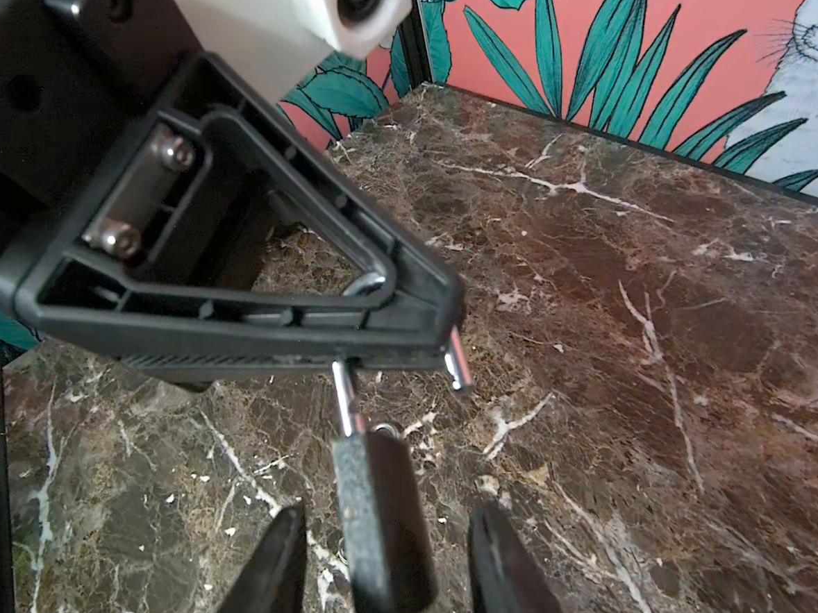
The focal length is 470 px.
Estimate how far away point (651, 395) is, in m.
0.345
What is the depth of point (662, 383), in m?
0.348
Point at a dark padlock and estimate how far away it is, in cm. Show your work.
Location: (386, 543)
Edge pixels: (338, 499), (416, 487)
Size in the image = √((416 - 338)² + (499 - 487)²) = 79 px
Physical size ≈ 1.4 cm
Depth = focal length · physical size / size in the image = 470 · 1.4 / 79 = 8.3 cm
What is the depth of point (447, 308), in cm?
9.0
